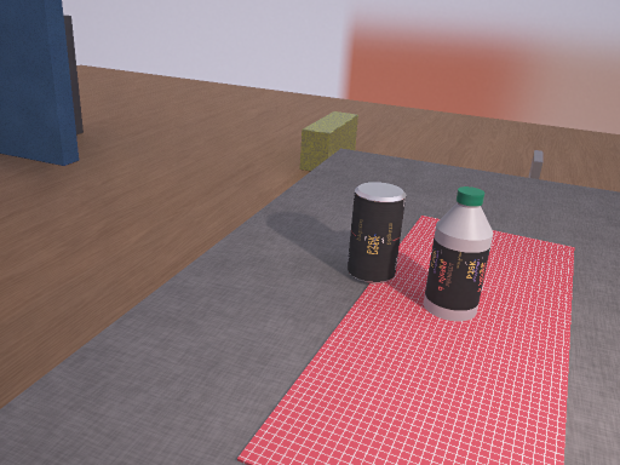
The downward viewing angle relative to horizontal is 24 deg.
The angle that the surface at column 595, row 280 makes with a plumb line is 90 deg.
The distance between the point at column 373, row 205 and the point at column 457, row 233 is 11.4 centimetres.
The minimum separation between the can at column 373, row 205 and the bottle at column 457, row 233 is 5.5 centimetres.
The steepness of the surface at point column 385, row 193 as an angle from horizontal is 2 deg.
